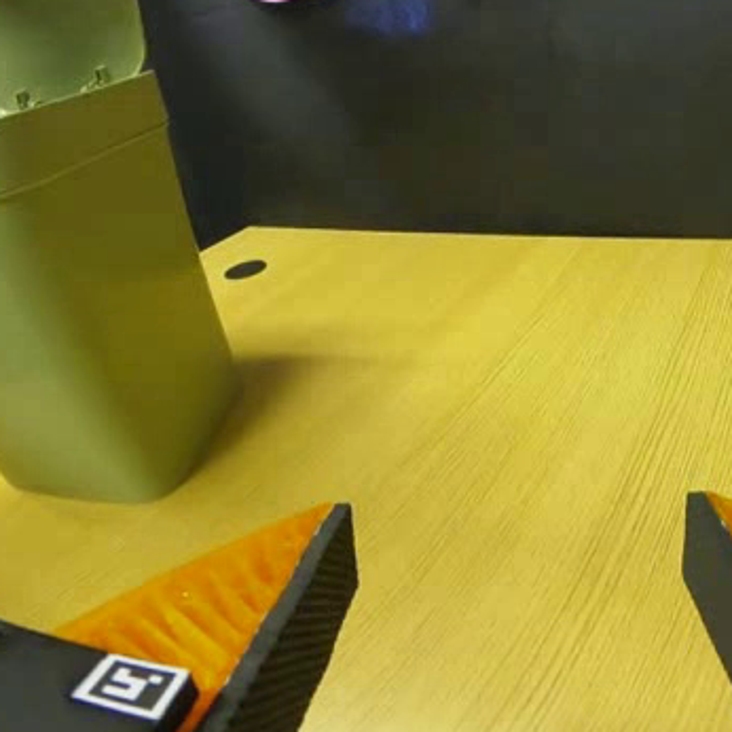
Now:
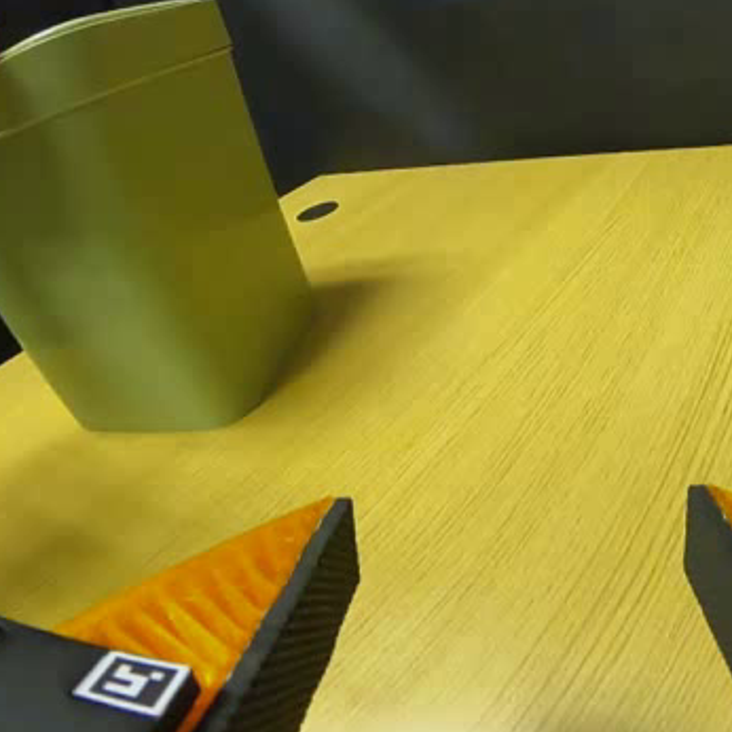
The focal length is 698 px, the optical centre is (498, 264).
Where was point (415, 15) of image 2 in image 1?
[356, 78]
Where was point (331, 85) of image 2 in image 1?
[264, 139]
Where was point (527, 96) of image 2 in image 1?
[460, 170]
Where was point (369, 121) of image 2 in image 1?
[300, 182]
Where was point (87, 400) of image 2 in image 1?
[10, 455]
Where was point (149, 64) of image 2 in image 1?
[88, 147]
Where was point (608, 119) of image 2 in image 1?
[538, 199]
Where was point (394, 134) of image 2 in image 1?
[324, 197]
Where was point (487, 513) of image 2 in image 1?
[406, 619]
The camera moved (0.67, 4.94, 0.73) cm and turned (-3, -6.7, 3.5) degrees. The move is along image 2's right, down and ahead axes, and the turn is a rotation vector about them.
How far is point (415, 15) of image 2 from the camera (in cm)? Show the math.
Match in image 1: (356, 78)
Lens distortion: too large to triangulate
Depth ≈ 71.7 cm
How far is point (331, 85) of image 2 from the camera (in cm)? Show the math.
Match in image 1: (264, 139)
Lens distortion: too large to triangulate
Depth ≈ 82.9 cm
